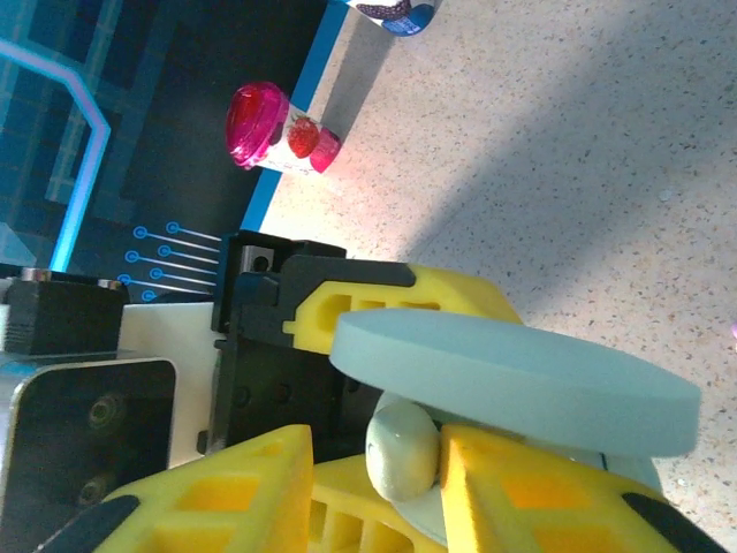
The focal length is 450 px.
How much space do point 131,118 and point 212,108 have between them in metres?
0.102

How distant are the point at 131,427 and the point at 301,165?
0.457 meters

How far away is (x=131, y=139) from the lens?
0.564m

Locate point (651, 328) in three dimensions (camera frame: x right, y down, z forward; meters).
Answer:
(0.177, 0.030, 0.281)

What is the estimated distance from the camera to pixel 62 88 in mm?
502

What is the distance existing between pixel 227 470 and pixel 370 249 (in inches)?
16.02

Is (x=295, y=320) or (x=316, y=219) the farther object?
(x=316, y=219)

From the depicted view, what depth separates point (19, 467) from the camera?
82 mm

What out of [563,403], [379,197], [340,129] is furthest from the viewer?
[340,129]

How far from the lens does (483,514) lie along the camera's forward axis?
61 millimetres

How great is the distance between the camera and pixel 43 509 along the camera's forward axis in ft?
0.285

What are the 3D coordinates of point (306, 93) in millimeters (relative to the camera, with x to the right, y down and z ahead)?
(-87, -258, 619)

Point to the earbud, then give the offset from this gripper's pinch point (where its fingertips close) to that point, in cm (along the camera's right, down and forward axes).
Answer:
(401,448), offset (0.5, -0.1, -0.2)

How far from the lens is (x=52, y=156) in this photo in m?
0.522

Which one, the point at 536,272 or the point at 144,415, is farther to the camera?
the point at 536,272

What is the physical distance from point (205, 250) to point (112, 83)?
0.250 m

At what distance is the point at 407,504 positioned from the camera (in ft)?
0.320

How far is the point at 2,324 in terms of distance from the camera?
0.099 m
